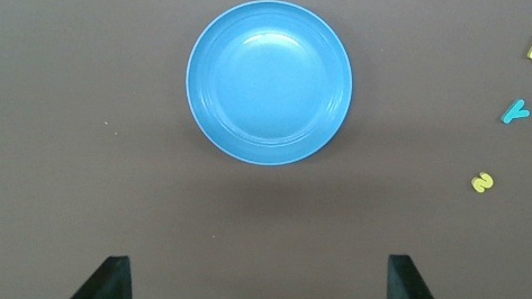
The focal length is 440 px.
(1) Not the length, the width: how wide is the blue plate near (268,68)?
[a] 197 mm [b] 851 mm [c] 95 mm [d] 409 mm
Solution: [a]
